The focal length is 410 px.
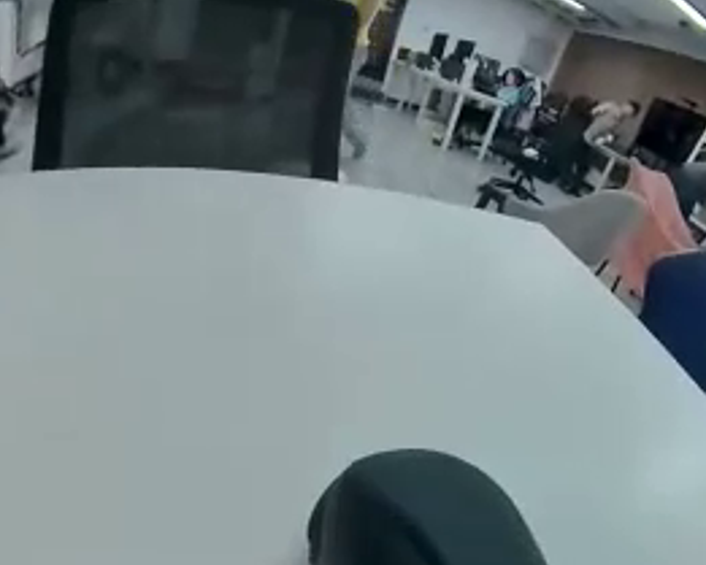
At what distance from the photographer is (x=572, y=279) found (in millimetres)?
419

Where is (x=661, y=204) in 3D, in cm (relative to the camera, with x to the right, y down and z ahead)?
(172.9, -58.5, 204.9)

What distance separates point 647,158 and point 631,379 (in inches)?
225.41

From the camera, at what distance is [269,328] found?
255 millimetres

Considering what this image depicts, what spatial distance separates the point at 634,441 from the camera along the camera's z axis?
218mm

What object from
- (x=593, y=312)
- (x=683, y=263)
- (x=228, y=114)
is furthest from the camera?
(x=683, y=263)

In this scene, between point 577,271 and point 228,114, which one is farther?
point 228,114

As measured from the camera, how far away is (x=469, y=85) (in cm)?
464.5

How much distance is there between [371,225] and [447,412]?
0.771ft

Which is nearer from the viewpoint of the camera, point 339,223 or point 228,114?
point 339,223

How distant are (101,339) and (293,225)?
0.629ft

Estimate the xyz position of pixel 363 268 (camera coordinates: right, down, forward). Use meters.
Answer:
(0.008, -0.011, 0.337)

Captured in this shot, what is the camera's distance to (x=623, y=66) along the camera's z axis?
4944mm

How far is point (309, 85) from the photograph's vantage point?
27.90 inches

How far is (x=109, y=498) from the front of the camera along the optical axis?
149 millimetres

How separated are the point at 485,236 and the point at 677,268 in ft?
3.227

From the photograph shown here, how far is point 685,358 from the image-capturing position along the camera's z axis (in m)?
0.919

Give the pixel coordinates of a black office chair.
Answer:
[196,74]
